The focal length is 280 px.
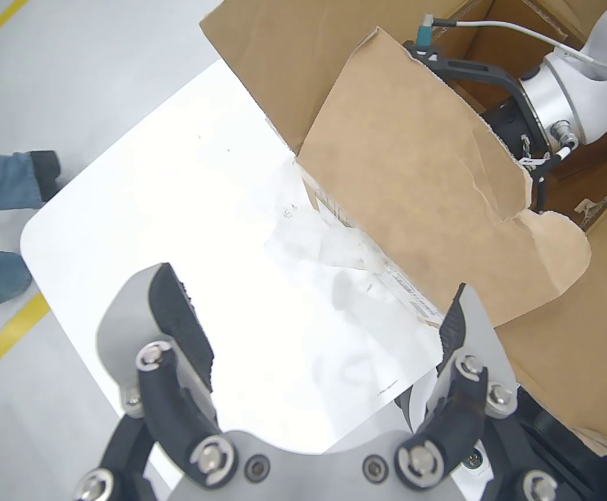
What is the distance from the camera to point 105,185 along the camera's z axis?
0.477 m

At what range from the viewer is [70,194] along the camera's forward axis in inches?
18.99

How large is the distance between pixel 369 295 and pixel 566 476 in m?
0.726

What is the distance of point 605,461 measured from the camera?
501mm

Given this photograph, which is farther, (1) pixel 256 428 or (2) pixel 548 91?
(1) pixel 256 428

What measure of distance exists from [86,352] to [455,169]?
1.868 feet

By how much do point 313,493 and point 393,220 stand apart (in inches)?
8.37

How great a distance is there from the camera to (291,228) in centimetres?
43.2

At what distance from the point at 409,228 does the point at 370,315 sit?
206mm

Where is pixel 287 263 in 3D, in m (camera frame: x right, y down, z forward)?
(-0.024, 0.021, 0.426)

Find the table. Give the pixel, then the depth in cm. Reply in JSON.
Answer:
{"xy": [190, 196], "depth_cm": 45.9}

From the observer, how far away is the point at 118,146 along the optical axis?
48.4cm

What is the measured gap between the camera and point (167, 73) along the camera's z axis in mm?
1231

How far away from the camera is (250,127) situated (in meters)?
0.462

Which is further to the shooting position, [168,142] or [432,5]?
[168,142]

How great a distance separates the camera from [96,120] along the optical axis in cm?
123.7

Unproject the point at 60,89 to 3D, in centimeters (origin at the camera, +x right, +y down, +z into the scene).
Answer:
(-110.8, -73.4, 128.4)

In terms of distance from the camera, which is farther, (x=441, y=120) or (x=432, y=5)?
(x=432, y=5)
